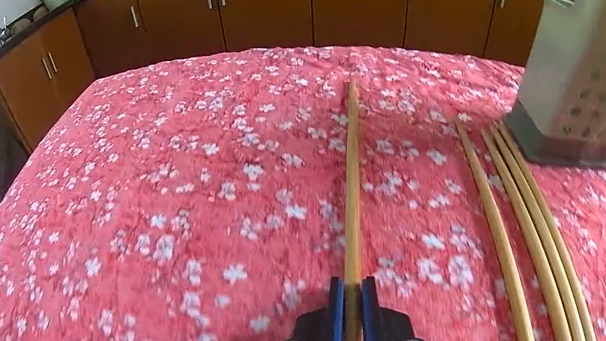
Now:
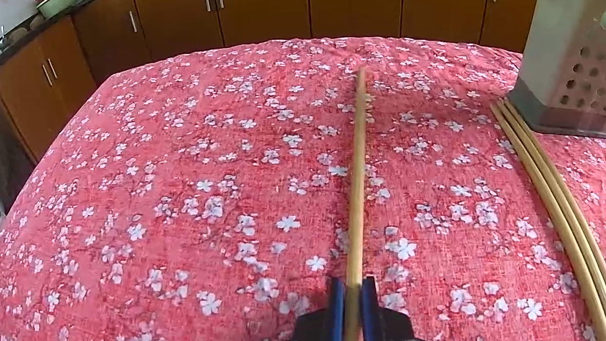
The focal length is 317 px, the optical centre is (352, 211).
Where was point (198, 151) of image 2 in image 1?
[158, 179]
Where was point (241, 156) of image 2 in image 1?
[198, 188]
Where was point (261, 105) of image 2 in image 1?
[227, 126]
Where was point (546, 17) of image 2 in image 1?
[551, 32]
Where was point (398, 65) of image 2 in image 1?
[383, 81]
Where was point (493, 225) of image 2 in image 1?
[466, 285]
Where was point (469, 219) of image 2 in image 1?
[438, 278]
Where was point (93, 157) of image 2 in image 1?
[64, 175]
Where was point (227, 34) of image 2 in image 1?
[227, 32]
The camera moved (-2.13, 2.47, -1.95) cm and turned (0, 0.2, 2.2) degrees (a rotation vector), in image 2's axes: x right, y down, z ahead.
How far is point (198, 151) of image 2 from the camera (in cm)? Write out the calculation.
Match in image 1: (158, 179)
Lens distortion: too large to triangulate
Depth by eye ≈ 19.3 cm
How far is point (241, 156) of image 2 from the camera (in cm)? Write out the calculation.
Match in image 1: (198, 188)
Lens distortion: too large to triangulate
Depth by eye ≈ 18.9 cm
